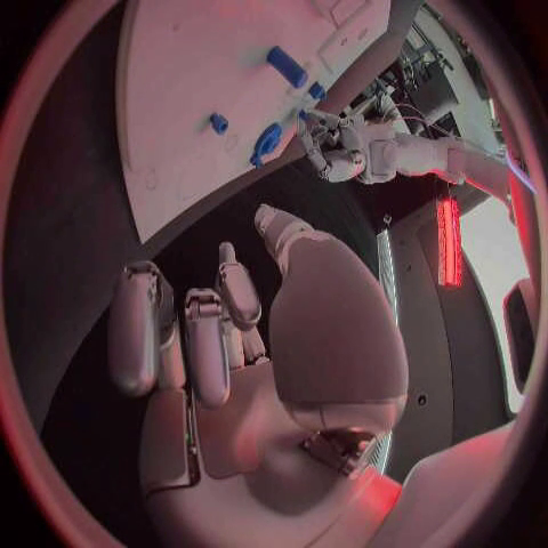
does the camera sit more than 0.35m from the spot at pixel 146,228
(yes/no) No
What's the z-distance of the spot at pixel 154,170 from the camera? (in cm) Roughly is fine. 10cm from the camera.
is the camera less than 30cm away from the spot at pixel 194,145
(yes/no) Yes
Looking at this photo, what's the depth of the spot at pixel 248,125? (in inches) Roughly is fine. It's roughly 7in from the lens.
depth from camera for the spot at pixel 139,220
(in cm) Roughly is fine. About 13cm from the camera.
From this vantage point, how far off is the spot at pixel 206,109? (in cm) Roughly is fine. I'd estimate 10cm.
